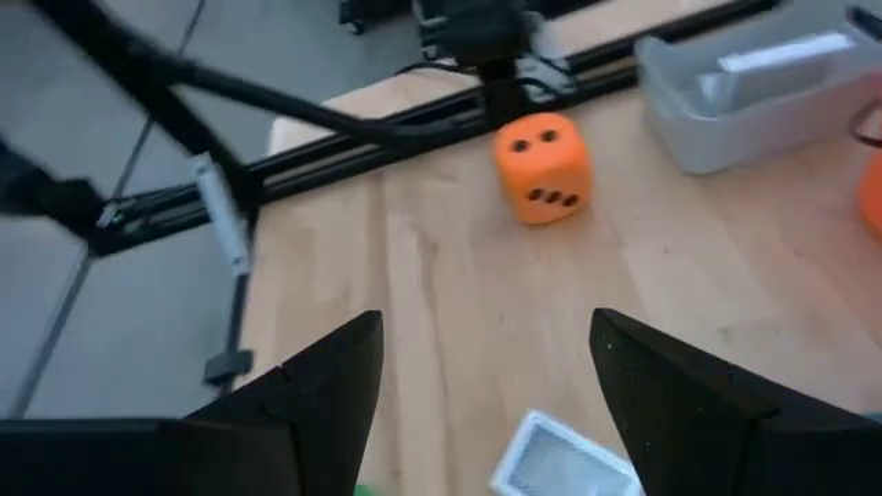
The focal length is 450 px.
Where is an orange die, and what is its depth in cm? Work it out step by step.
Pixel: (543, 168)
Opposite edges: (528, 116), (560, 219)
Span in the image = sqrt((560 - 528)^2 + (219 - 116)^2) = 108 px
Real span ≈ 10.6 cm
Depth = focal length * real span / span in the image = 450 * 10.6 / 108 = 44.2 cm
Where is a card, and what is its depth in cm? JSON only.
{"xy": [560, 462], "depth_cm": 32.8}
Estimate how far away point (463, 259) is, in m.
0.468
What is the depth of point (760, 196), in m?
0.409
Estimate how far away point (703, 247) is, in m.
0.400
